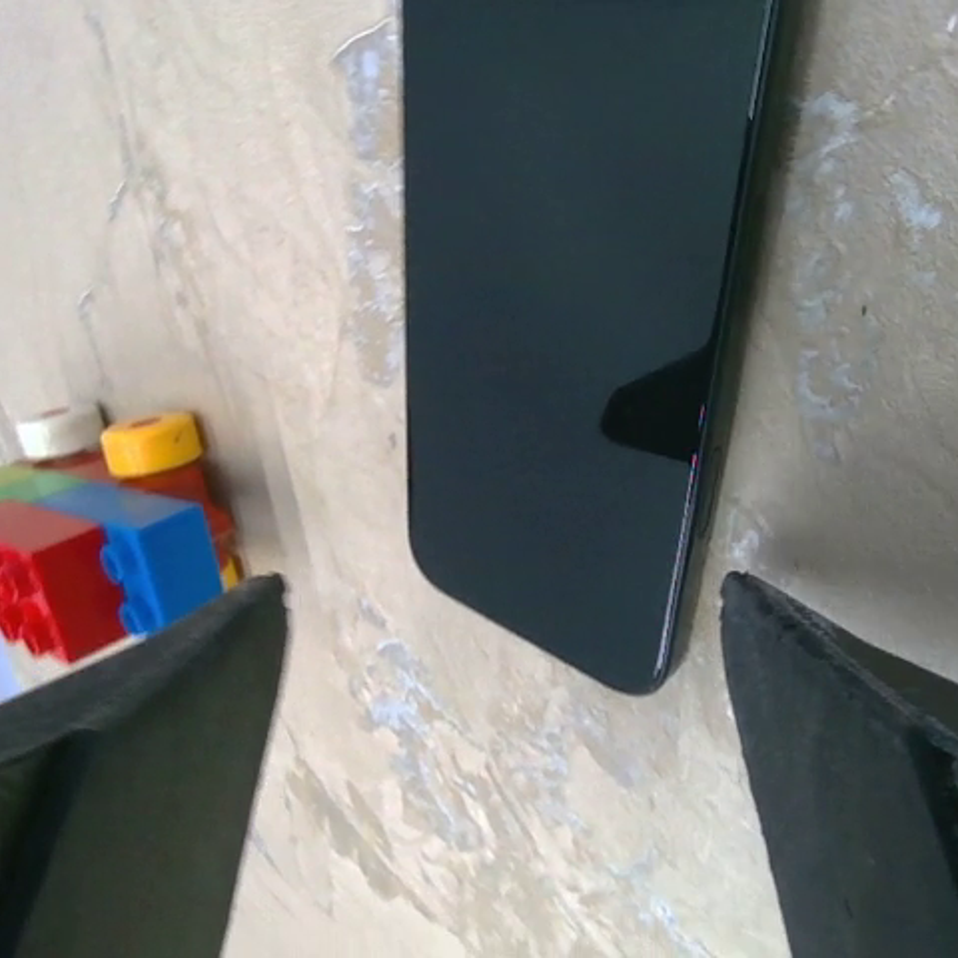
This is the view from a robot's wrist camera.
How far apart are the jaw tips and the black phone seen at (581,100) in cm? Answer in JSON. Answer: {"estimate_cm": 9.0}
